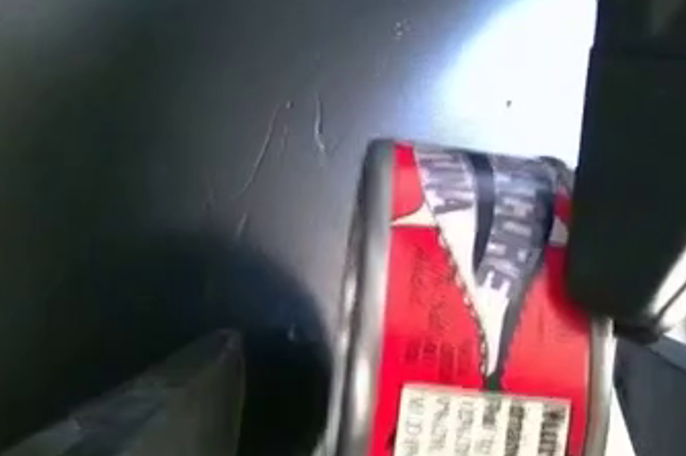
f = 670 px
Is the fingertip distance to the tin at (x=471, y=383) shorter than 0.009 meters? nope
